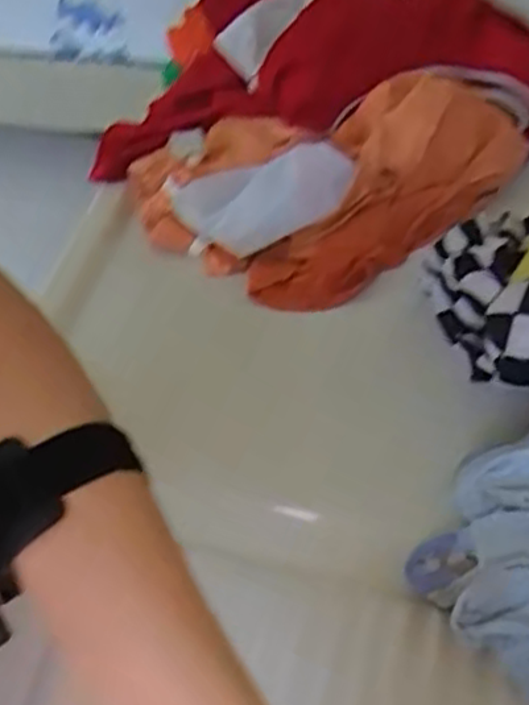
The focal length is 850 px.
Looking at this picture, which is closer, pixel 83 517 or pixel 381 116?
pixel 83 517

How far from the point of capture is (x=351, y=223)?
0.629 m

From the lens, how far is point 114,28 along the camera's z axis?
92.50 inches

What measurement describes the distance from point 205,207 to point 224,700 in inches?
16.54

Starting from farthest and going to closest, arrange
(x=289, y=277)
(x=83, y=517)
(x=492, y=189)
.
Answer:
(x=492, y=189) → (x=289, y=277) → (x=83, y=517)

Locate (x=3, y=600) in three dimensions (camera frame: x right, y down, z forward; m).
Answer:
(-0.103, 0.097, 0.324)

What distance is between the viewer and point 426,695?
434 millimetres

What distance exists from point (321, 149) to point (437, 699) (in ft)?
1.225

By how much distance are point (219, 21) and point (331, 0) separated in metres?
0.096

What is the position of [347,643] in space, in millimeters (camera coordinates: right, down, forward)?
(45, 159, 452)

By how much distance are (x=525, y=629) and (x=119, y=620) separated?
203 mm

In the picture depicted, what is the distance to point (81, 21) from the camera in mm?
2396

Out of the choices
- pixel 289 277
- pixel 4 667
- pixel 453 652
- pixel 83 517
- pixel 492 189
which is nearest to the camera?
pixel 83 517

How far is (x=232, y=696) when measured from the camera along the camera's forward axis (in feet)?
0.852

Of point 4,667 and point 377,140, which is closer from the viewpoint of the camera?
point 4,667

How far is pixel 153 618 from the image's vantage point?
0.898 feet

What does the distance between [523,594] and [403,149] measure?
33.6cm

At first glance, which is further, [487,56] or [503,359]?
[487,56]

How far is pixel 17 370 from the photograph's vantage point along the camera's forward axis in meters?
0.307

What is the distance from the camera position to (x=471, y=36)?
2.279ft

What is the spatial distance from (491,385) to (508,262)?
78 millimetres

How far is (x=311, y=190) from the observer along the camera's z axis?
58.1 centimetres

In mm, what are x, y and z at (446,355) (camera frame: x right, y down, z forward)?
(121, 2, 571)
